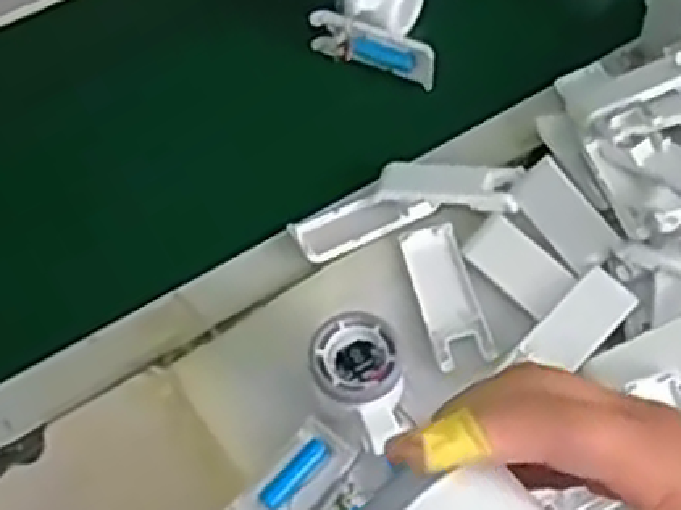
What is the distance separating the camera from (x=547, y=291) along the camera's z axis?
708mm

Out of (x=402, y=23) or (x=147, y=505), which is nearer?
(x=147, y=505)

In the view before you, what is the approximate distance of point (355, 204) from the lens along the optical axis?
2.454 ft

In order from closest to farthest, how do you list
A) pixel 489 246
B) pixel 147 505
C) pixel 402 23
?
pixel 147 505
pixel 489 246
pixel 402 23

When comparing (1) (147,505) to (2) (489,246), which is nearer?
(1) (147,505)

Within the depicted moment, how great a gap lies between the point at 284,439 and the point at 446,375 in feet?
0.36

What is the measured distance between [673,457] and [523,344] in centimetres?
37.3

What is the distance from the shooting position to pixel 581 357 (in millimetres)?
670

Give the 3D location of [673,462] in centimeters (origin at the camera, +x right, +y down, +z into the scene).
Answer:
(9.9, 6.1, 31.7)

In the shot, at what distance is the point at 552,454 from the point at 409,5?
0.56 metres

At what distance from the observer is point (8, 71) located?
0.70m

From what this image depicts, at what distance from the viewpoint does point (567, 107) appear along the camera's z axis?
78.4 centimetres

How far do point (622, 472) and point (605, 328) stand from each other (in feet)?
1.24

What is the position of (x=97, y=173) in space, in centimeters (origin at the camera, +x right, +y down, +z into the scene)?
(-15.9, -5.4, 70.8)

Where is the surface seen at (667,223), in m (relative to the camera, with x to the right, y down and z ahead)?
(0.202, -0.019, 0.654)

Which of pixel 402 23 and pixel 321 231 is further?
pixel 402 23

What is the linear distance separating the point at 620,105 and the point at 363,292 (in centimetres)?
22.2

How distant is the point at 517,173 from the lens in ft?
2.45

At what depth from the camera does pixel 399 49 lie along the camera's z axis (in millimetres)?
805

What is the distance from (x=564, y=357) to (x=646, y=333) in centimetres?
5.5

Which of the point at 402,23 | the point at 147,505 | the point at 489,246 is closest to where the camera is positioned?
the point at 147,505

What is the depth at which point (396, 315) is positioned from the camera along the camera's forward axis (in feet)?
2.33

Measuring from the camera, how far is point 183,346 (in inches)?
27.96
